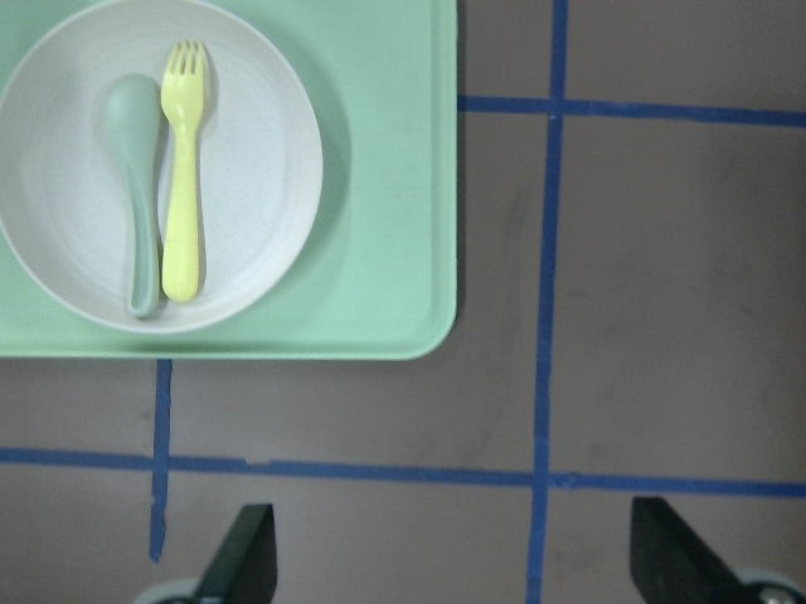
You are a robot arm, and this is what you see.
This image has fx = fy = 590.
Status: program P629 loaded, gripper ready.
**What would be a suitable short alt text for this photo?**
Pastel cutlery on a white plate, seen from above by a robot gripper.

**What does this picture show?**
A white plate holding a yellow fork and a pale green spoon sits on a light green tray, on a grey-brown surface marked with blue lines, with dark gripper tips at the bottom edge.

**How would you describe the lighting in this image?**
Dim and fairly soft

**how far ahead along the gripper direction is the plate @ (265,162)
No need to be exact.**
Approximately 9 inches

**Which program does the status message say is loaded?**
P629

